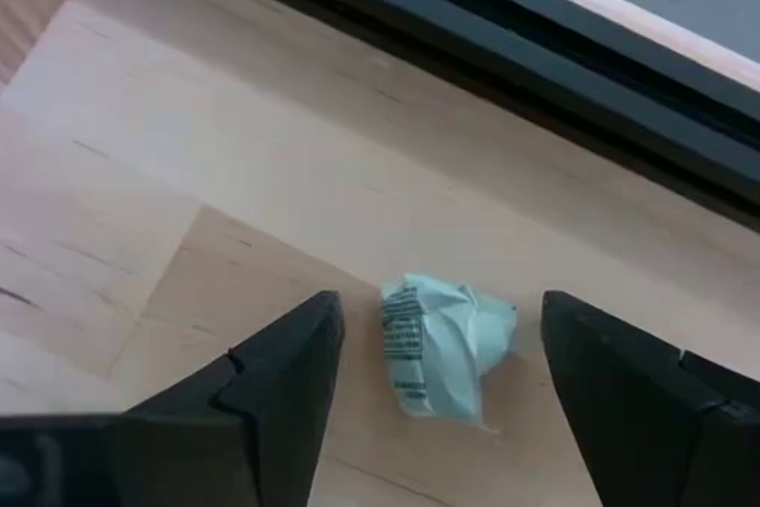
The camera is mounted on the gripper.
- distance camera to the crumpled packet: 81 millimetres
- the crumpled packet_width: 21 millimetres
